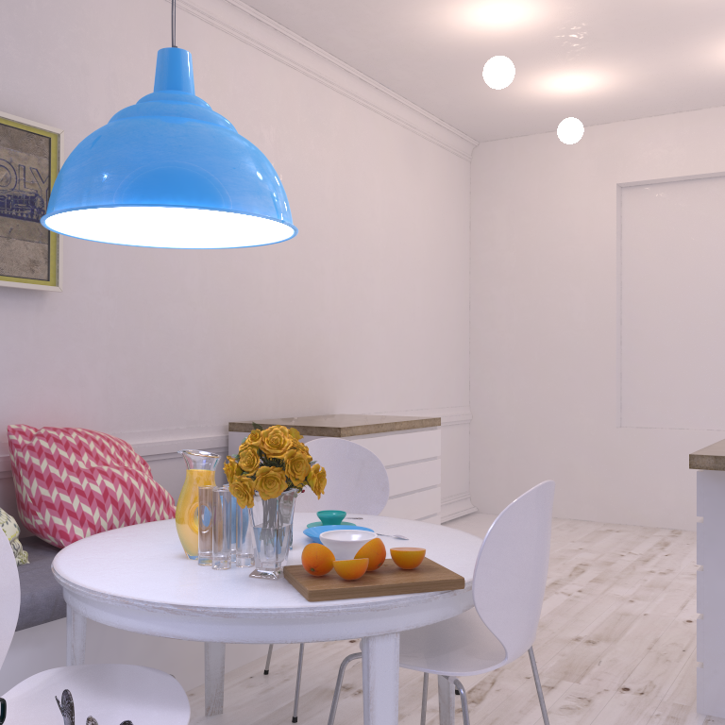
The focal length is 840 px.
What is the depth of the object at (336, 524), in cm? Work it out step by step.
Endpoints: (306, 526), (355, 525)
True span ≈ 14.5 cm
Apparent span = sqrt((355 - 306)^2 + (526 - 525)^2) = 49 px
Depth = focal length * true span / apparent span = 840 * 14.5 / 49 = 248.6 cm
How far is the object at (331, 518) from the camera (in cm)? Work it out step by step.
Endpoints: (317, 515), (346, 514)
True span ≈ 8.6 cm
Apparent span = sqrt((346 - 317)^2 + (515 - 514)^2) = 29 px
Depth = focal length * true span / apparent span = 840 * 8.6 / 29 = 249.1 cm
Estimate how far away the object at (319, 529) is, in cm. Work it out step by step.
Endpoints: (305, 534), (373, 530)
True span ≈ 18.8 cm
Apparent span = sqrt((373 - 305)^2 + (534 - 530)^2) = 68 px
Depth = focal length * true span / apparent span = 840 * 18.8 / 68 = 232.2 cm
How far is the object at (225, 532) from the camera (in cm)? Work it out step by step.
Endpoints: (227, 484), (226, 568)
True span ≈ 20.3 cm
Apparent span = sqrt((227 - 226)^2 + (568 - 484)^2) = 84 px
Depth = focal length * true span / apparent span = 840 * 20.3 / 84 = 203.0 cm
